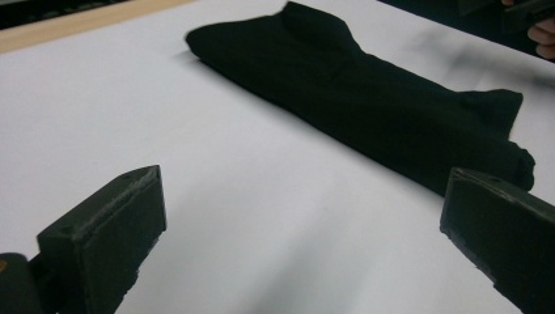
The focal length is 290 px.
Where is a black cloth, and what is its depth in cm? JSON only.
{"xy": [427, 128], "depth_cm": 24.2}
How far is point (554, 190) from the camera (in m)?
0.248
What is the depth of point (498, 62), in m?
0.411
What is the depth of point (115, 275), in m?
0.064
